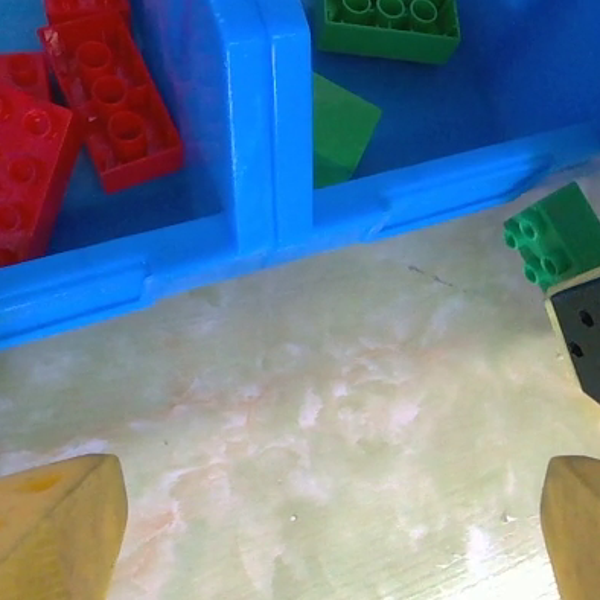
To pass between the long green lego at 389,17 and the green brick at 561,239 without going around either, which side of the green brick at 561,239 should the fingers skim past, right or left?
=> left
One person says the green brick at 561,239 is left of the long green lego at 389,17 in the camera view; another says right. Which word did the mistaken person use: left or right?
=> left
